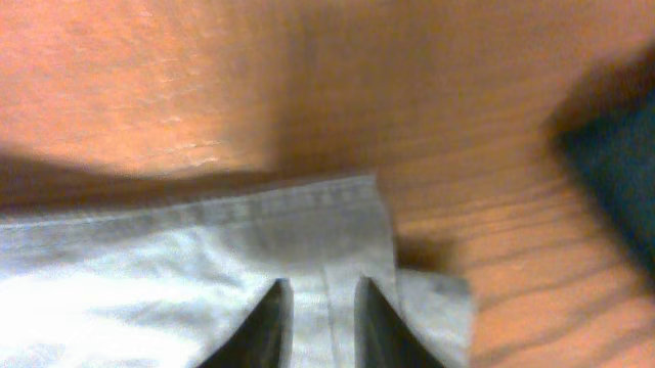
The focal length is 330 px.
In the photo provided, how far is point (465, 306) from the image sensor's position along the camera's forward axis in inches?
4.75

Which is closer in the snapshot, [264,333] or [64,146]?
[264,333]

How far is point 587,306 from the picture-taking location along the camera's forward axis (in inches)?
5.71

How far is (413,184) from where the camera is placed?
133 mm

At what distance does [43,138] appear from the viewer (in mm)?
122

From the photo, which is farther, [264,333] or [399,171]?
[399,171]

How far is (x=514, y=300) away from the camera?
0.143 m

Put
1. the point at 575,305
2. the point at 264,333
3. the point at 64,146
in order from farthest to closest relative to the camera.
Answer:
the point at 575,305
the point at 64,146
the point at 264,333

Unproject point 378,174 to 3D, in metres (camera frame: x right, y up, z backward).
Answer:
(0.021, 0.003, -0.131)

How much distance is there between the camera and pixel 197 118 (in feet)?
0.407

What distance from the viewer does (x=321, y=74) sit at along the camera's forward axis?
12.4 centimetres

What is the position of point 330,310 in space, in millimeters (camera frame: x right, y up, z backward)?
(2, -52, -135)

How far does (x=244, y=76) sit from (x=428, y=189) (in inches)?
3.29

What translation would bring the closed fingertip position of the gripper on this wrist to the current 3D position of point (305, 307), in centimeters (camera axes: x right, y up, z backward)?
(-0.7, -1.6, -3.9)

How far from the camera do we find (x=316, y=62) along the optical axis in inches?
4.87

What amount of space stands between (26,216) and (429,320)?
6.18 inches

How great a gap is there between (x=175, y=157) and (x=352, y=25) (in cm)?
8.3

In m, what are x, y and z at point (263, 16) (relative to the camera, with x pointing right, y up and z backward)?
(-0.022, 0.060, -0.120)

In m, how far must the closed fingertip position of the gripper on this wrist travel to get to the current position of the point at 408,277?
0.041

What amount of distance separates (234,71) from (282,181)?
4.5cm

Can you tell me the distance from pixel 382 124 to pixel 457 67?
36 mm

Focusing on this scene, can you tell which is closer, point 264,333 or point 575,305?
point 264,333

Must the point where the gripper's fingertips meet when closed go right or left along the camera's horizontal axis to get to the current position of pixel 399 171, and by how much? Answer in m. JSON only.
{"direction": "right", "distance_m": 0.030}

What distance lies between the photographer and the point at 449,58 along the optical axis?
0.126 m

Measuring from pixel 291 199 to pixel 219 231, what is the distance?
3.0cm

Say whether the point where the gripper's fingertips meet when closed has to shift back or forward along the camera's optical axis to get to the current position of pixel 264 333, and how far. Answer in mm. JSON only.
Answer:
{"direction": "back", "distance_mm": 30}

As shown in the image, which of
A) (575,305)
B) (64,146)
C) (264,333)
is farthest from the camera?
(575,305)
